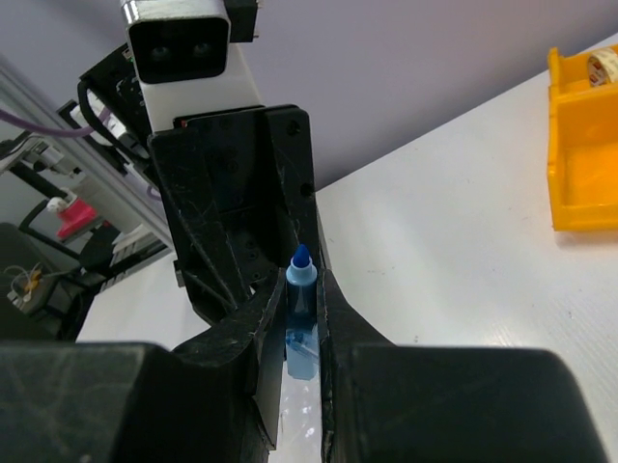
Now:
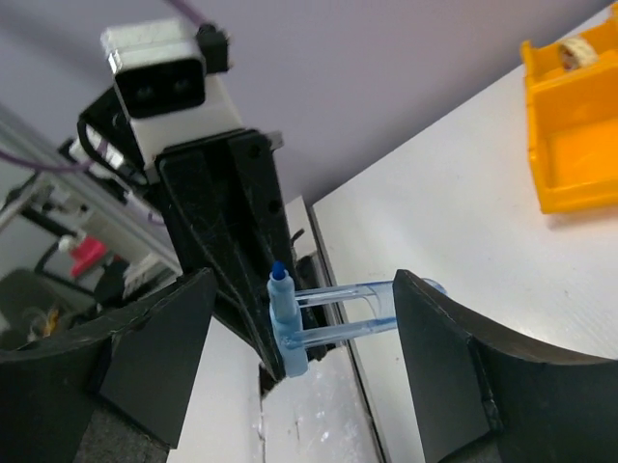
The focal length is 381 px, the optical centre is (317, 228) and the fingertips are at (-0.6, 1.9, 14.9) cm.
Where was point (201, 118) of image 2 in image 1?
[218, 89]
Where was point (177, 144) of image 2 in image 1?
[189, 115]
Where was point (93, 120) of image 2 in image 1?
[95, 84]
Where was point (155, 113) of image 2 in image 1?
[168, 79]
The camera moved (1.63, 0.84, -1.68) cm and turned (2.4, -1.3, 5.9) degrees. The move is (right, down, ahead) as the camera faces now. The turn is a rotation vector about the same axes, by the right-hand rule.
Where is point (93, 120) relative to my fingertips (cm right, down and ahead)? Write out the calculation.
In image 1: (95, 84)
Lens distortion: small
Without the rotation = (95, 84) rotated by (-2.4, 1.3, -5.9) degrees = (97, 126)
Shift in y = 126 - 120 = 6 px, too small to triangulate
Depth by eye ≈ 24.4 cm
Right of the camera ≈ -14.6 cm
Down from the camera ≈ -7.1 cm
Offset = (right, down, depth) - fingertips = (-14.6, -7.1, 24.4) - (-0.6, 1.9, 14.9) = (-14.0, -9.0, 9.5) cm
Is that point where the fingertips would close? no
